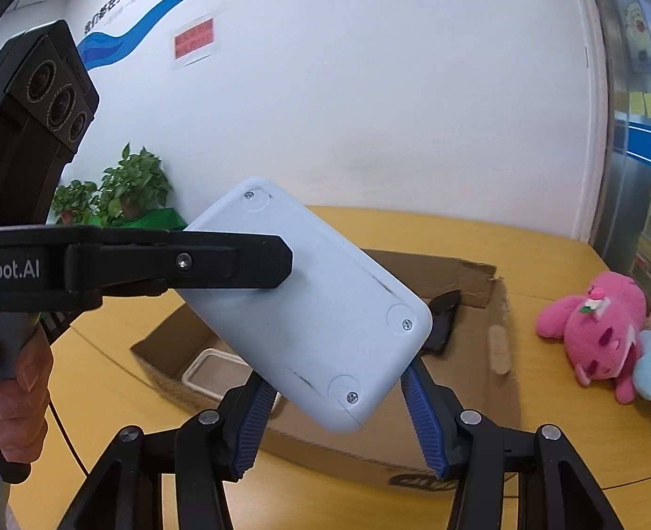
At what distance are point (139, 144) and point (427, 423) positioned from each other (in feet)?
5.131

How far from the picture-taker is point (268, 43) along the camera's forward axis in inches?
28.82

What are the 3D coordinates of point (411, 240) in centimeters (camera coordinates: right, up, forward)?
(21.8, 6.5, 71.2)

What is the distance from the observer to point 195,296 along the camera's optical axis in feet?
0.327

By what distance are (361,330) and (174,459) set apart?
0.080 meters

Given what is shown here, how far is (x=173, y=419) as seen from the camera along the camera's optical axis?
0.314 m

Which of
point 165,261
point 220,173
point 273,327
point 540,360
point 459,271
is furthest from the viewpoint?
point 220,173

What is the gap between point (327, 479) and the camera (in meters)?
0.243

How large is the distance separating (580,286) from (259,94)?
1.087 meters

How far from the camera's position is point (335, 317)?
107 mm

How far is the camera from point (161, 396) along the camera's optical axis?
0.347 metres

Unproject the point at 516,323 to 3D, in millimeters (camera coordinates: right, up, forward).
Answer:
(328, -96, 409)

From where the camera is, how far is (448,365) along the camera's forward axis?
0.355 m

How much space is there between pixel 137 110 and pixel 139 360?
1.322m

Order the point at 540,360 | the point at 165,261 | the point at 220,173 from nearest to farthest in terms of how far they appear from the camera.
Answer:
1. the point at 165,261
2. the point at 540,360
3. the point at 220,173

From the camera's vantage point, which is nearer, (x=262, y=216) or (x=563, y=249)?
(x=262, y=216)

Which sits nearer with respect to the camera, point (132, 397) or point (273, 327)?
point (273, 327)

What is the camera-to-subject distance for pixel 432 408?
0.081 meters

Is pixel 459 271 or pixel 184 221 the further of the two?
pixel 184 221

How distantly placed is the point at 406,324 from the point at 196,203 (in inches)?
49.97

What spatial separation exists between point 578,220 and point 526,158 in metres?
0.276

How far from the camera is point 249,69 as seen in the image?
31.47 inches

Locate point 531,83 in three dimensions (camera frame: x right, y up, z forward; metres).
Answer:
(0.563, 0.529, 0.531)
